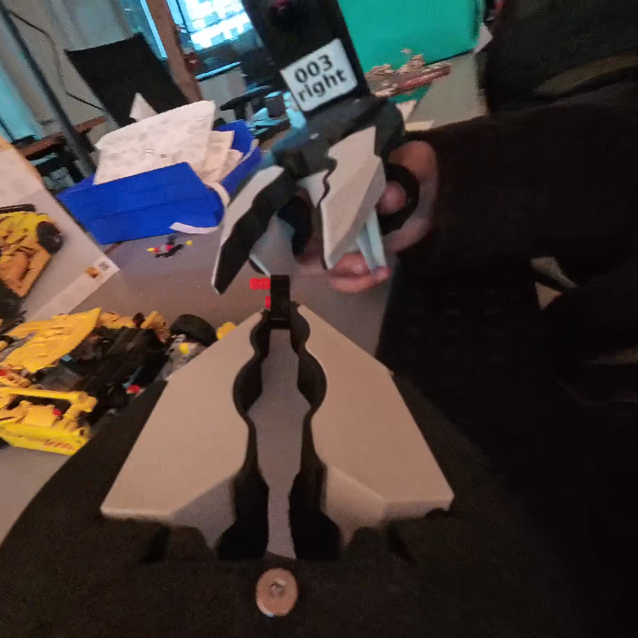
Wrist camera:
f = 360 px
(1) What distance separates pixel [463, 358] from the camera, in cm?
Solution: 22.1 centimeters.
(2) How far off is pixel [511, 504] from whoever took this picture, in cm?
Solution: 6.7 centimeters.
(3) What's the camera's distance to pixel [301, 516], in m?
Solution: 0.183 meters.
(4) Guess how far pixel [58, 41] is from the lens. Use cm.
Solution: 402.3 centimeters.
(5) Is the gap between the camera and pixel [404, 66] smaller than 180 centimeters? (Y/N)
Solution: Y.
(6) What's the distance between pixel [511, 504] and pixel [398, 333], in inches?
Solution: 7.4 inches.
